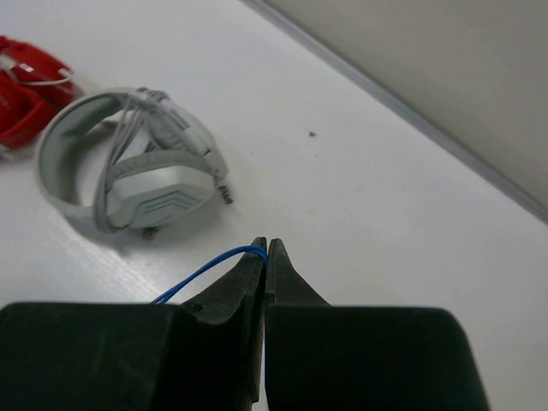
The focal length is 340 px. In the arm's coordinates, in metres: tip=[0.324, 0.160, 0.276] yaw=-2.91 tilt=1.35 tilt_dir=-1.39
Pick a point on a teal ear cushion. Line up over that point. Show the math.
Teal ear cushion: at (152, 160)
Spot straight below the gripper: (229, 323)
Error right in the picture ≈ -0.090 m
Error up in the picture ≈ 0.131 m
Picture right, in the arm's axes = (cos(yaw), sin(yaw)) = (cos(-2.91), sin(-2.91)) = (-0.973, -0.230)
Picture up, in the arm's axes = (-sin(yaw), cos(yaw)) = (0.230, -0.973)
Move = error right * picture right + error up * picture up = -0.090 * (-0.973, -0.230) + 0.131 * (0.230, -0.973) = (0.118, -0.107) m
New position = tip + move = (0.324, 0.160) + (0.118, -0.107) = (0.442, 0.053) m
Distance to move = sqrt(0.118^2 + (-0.107)^2) = 0.159 m
Lined up before moving (within 0.02 m)? 0.159 >= 0.02, so no
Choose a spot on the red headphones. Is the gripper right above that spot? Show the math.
Red headphones: at (37, 87)
Spot straight below the gripper: (229, 323)
Error right in the picture ≈ -0.244 m
Error up in the picture ≈ 0.240 m
Picture right, in the arm's axes = (cos(yaw), sin(yaw)) = (cos(-2.91), sin(-2.91)) = (-0.973, -0.230)
Picture up, in the arm's axes = (-sin(yaw), cos(yaw)) = (0.230, -0.973)
Move = error right * picture right + error up * picture up = -0.244 * (-0.973, -0.230) + 0.240 * (0.230, -0.973) = (0.293, -0.177) m
New position = tip + move = (0.324, 0.160) + (0.293, -0.177) = (0.617, -0.017) m
Distance to move = sqrt(0.293^2 + (-0.177)^2) = 0.342 m
Lined up (within 0.02 m)? 0.342 >= 0.02, so no
